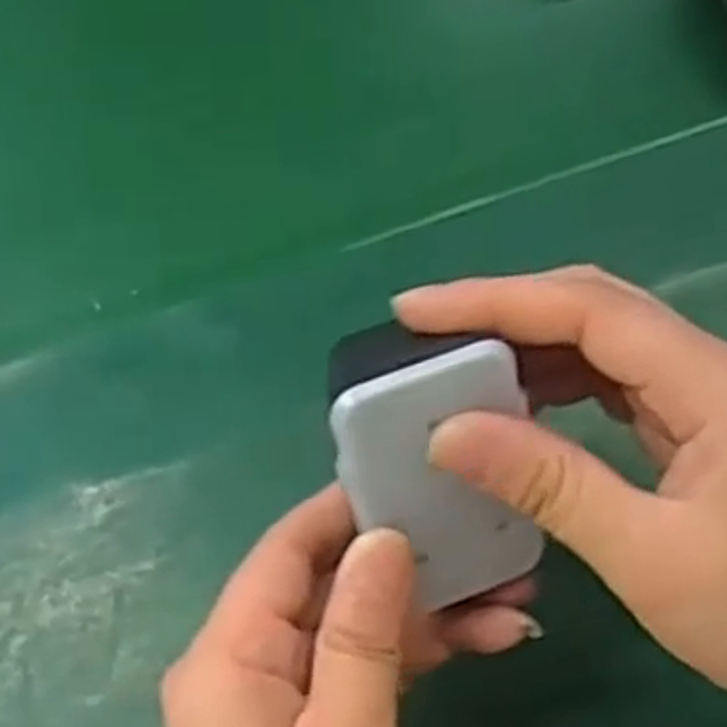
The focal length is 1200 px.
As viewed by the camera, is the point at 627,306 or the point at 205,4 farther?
the point at 205,4

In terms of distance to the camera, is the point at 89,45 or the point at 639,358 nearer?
the point at 639,358

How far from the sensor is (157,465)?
0.379 meters

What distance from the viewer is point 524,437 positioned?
262 mm

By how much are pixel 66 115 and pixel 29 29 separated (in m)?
0.057

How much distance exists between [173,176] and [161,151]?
18mm

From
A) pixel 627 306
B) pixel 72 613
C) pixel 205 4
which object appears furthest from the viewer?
pixel 205 4

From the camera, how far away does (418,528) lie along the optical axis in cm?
28.4

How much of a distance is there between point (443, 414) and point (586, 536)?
4.2 cm

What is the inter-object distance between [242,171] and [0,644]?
1.685ft

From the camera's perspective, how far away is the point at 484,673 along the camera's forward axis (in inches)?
13.11

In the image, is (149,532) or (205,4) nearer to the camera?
(149,532)

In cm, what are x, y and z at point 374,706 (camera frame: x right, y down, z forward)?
(0.2, 7.6, 26.6)

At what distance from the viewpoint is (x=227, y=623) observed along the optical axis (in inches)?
10.79

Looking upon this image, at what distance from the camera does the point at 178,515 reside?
37.5cm

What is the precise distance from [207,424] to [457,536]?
119 millimetres

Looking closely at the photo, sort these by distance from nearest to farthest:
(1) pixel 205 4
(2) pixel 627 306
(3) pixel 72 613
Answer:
(2) pixel 627 306 → (3) pixel 72 613 → (1) pixel 205 4

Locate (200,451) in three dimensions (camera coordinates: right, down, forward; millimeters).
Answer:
(-50, 27, 379)

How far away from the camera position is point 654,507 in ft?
0.846

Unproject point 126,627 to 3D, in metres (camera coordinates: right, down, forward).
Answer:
(-0.070, 0.079, 0.365)

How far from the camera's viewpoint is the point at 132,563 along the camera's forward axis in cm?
37.2

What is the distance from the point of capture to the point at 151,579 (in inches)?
14.57
